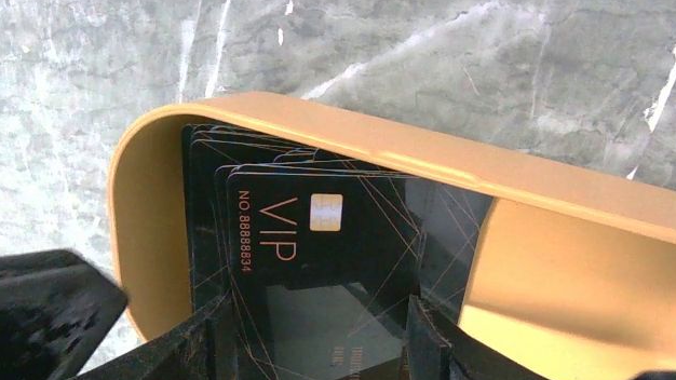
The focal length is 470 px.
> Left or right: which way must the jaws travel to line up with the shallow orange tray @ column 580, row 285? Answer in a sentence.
For alignment with the shallow orange tray @ column 580, row 285, the direction of travel is right.
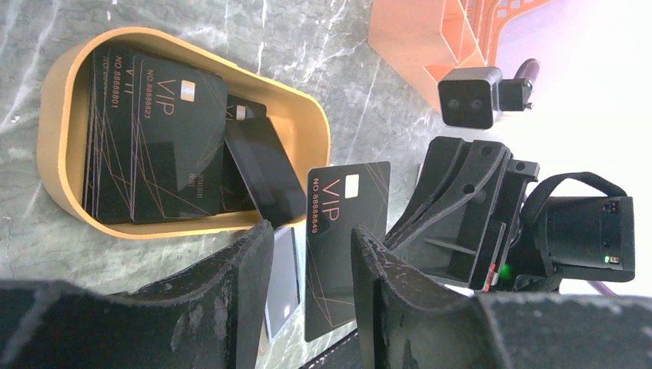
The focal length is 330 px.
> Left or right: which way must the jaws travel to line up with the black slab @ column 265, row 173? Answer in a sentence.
For alignment with the black slab @ column 265, row 173, the direction of travel is left.
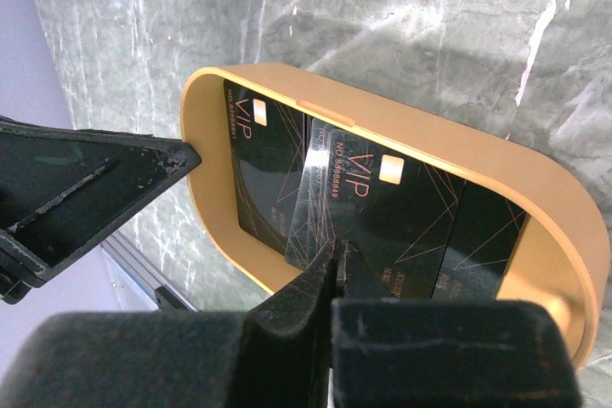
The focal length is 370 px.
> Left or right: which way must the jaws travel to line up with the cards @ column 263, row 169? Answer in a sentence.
For alignment with the cards @ column 263, row 169, the direction of travel is left.
